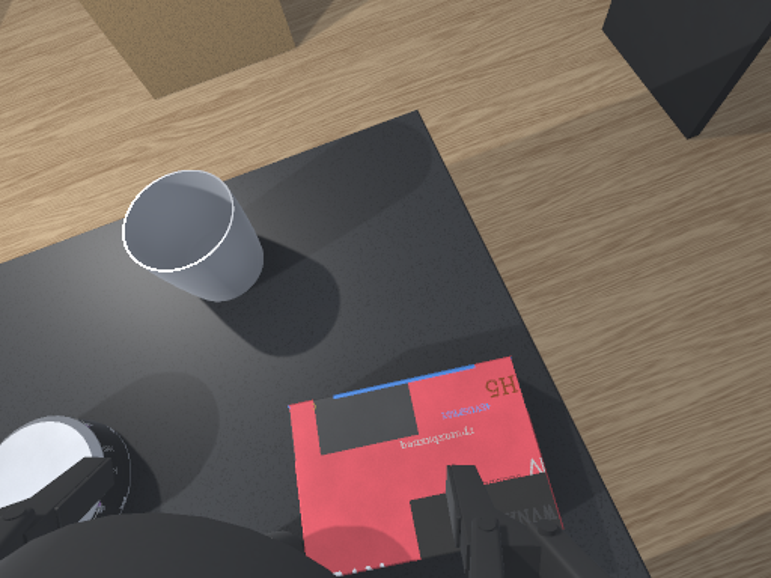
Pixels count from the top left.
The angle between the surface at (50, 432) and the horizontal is 0°.
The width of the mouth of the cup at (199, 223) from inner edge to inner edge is 0.072m.
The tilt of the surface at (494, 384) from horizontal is 0°.
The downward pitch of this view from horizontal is 67°.
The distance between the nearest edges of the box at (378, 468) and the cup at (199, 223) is 0.099m.
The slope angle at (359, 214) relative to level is 0°.
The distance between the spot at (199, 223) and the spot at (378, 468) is 0.229m.
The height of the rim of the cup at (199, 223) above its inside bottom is 0.067m.
